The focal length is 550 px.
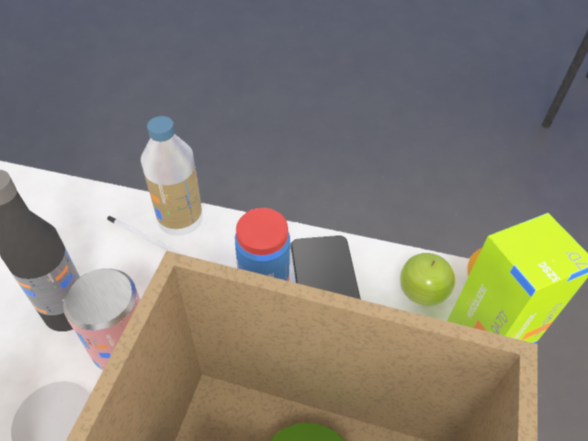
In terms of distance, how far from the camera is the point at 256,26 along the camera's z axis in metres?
2.339

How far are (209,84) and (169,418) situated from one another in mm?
1708

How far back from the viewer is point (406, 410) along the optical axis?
53.8 centimetres

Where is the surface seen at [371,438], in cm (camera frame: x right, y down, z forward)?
(8.1, 22.9, 58.1)

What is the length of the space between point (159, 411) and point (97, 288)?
0.146 metres

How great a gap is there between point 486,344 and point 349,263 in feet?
1.025

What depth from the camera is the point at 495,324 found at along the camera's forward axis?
531 mm

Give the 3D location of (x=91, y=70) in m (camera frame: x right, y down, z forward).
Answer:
(-0.790, -0.586, 2.123)

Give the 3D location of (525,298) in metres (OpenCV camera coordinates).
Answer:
(0.198, 0.066, 0.476)

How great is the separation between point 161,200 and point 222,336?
0.775 ft

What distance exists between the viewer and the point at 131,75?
2.105 metres

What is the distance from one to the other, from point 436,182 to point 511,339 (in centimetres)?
141.2

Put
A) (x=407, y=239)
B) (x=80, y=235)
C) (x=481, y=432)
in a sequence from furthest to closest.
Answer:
1. (x=407, y=239)
2. (x=80, y=235)
3. (x=481, y=432)

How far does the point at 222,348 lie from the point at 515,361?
273 millimetres

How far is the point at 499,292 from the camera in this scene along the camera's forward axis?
50.9cm

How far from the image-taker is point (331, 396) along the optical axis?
1.852 feet

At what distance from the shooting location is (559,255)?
0.484 meters

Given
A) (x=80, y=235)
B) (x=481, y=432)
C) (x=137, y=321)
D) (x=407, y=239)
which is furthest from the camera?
(x=407, y=239)

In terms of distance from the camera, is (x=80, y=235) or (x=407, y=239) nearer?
(x=80, y=235)

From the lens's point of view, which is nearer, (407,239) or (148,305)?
(148,305)

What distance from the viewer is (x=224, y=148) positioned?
1.861m

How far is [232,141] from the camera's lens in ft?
6.174
